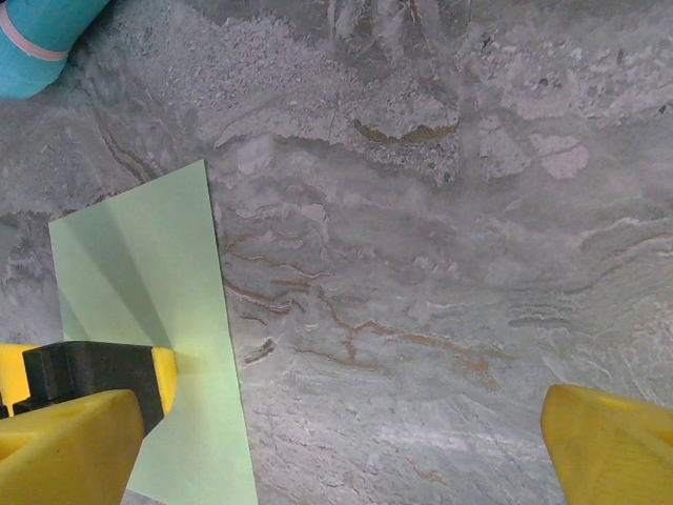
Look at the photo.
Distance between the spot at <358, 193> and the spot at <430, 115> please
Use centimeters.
3.9
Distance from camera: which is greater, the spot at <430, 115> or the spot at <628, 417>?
spot at <430, 115>
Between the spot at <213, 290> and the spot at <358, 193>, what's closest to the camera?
spot at <358, 193>
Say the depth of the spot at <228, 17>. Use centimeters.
19.0
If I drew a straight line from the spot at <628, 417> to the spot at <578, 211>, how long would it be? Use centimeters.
6.3
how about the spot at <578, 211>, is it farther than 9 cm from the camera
Yes
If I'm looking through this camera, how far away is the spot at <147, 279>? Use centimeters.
24.6
